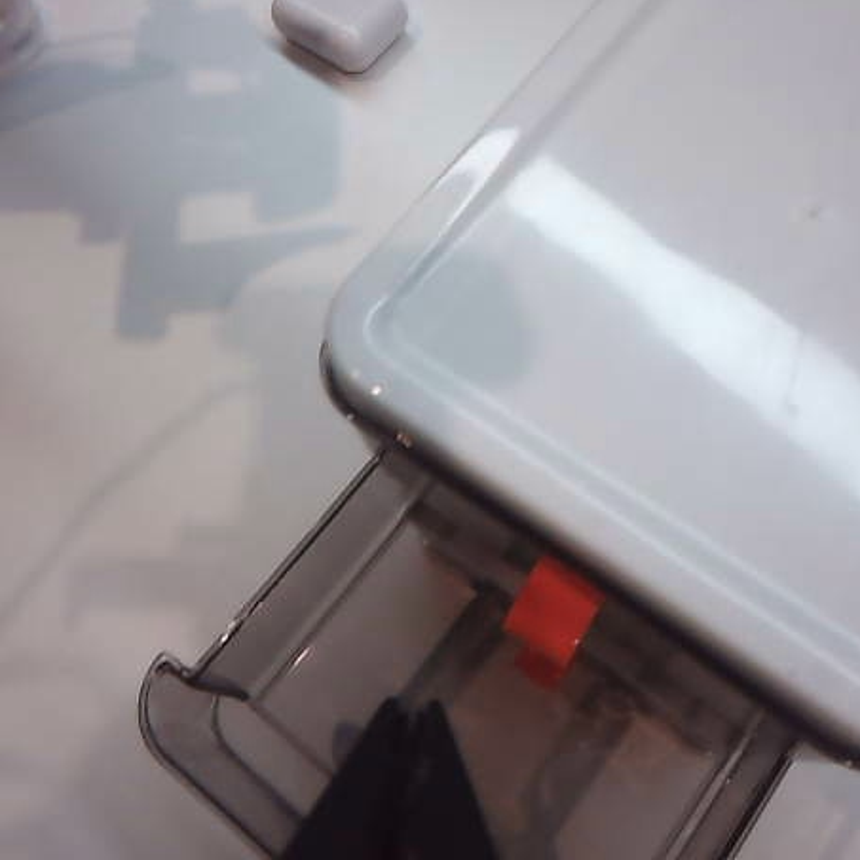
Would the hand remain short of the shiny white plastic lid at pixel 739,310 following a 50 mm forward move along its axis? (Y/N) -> Y
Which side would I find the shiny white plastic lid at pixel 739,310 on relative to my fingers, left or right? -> Confirmed: right.
